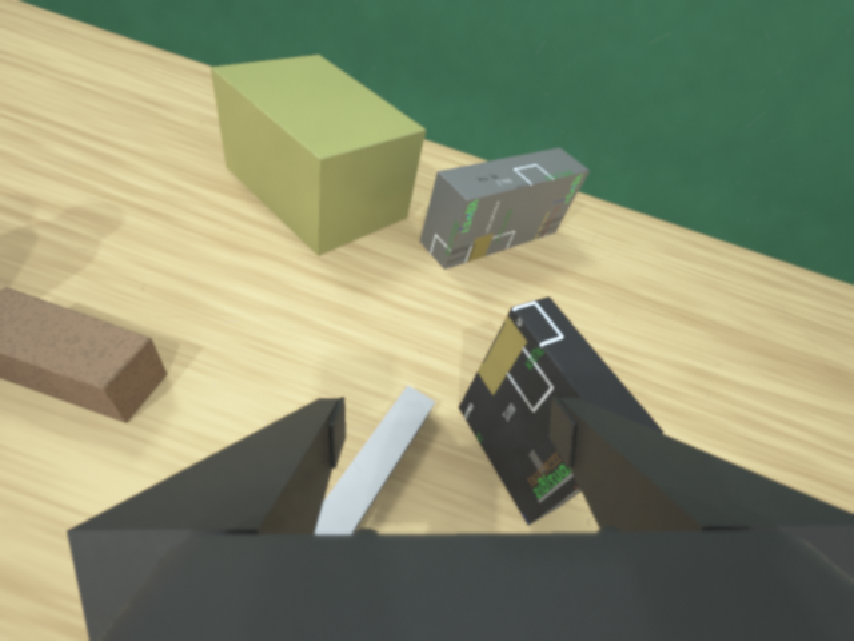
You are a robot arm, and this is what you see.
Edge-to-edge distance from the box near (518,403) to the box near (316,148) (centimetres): 14.0
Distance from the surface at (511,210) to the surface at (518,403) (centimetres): 16.4
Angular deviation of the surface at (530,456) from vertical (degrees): 0
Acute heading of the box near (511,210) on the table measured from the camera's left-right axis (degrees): 34
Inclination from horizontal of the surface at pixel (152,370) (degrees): 90
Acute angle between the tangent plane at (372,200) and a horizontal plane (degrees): 90
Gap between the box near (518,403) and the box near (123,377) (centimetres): 15.2
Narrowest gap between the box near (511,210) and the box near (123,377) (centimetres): 18.3
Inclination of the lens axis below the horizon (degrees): 48
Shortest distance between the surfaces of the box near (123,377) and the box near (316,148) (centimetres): 11.8
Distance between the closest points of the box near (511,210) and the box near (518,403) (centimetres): 10.3
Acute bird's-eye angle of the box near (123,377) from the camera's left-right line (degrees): 15
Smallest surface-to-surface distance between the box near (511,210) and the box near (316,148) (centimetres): 2.6
